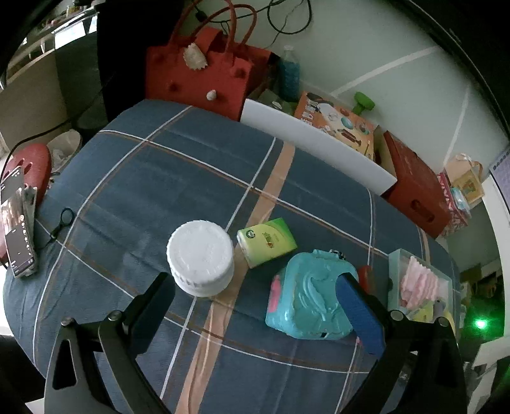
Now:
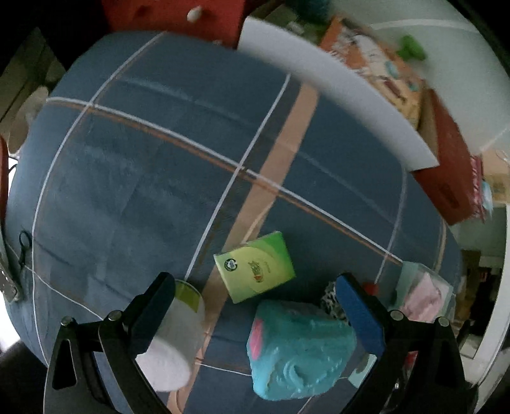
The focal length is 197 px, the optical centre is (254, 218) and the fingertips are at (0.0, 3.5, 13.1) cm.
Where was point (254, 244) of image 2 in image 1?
[266, 223]
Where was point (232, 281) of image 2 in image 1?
[252, 246]
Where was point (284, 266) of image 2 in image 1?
[288, 238]
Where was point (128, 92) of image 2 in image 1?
[174, 138]
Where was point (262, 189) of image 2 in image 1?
[265, 199]
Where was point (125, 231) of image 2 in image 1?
[172, 217]
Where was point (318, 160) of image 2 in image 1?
[301, 185]
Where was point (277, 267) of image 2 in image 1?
[283, 238]
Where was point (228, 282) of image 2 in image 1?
[249, 247]
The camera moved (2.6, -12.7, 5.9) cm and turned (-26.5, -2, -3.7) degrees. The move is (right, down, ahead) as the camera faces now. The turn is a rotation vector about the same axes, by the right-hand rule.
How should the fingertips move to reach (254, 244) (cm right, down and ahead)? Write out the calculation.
Match in image 1: (266, 223)
Lens distortion: small
Corrected for the turn = (266, 223) rotated by (26.5, 2, 3.7) degrees = (277, 127)
Disparity in y = 127 - 244 = -117 px
Pixels from centre = 127 - 218 = -91 px
Depth = (focal length * move down - pixels from centre * move ahead) / disparity = (197 * (-12.7) - (-91) * 5.9) / (-117) = (-2501.9 - (-536.9)) / (-117) = -1965 / (-117) = 16.8 cm
Right of the camera = (x - centre x) * depth / focal length = (254 - 254) * 16.8 / 197 = 0.0 cm
Down from the camera = (y - centre y) * depth / focal length = (244 - 218) * 16.8 / 197 = 2.2 cm
From the fingertips = (right, down, depth) - fingertips = (0.0, 2.2, 16.8) - (0.0, 3.5, 13.1) = (0.0, -1.3, 3.7) cm
Between the fingers? no
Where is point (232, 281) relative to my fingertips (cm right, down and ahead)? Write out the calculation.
Match in image 1: (252, 246)
Lens distortion: small
Corrected for the turn = (252, 246) rotated by (26.5, 2, 3.7) degrees = (260, 153)
Disparity in y = 153 - 281 = -128 px
Pixels from centre = 153 - 218 = -65 px
Depth = (focal length * move down - pixels from centre * move ahead) / disparity = (197 * (-12.7) - (-65) * 5.9) / (-128) = (-2501.9 - (-383.5)) / (-128) = -2118.4 / (-128) = 16.6 cm
Right of the camera ≈ -1.9 cm
Down from the camera ≈ 5.5 cm
From the fingertips = (right, down, depth) - fingertips = (-1.9, 5.5, 16.6) - (0.0, 3.5, 13.1) = (-1.9, 2.0, 3.5) cm
Between the fingers? no
